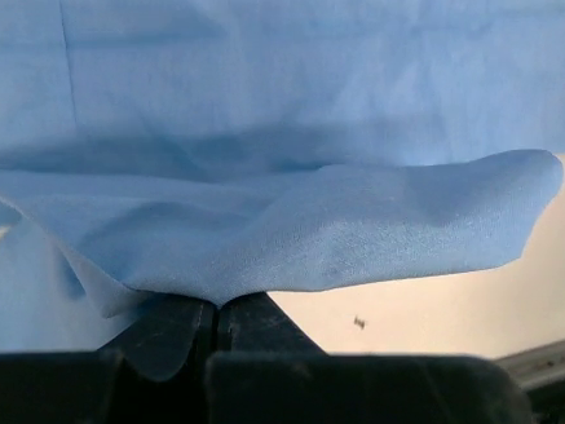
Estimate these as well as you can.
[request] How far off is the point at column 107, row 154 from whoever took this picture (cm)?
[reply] I'd estimate 24 centimetres.
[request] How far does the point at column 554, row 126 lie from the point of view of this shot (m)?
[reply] 0.37 metres.
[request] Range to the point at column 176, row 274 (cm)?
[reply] 11 centimetres or so.
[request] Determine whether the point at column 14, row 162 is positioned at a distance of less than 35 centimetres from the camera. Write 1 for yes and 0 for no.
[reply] 1
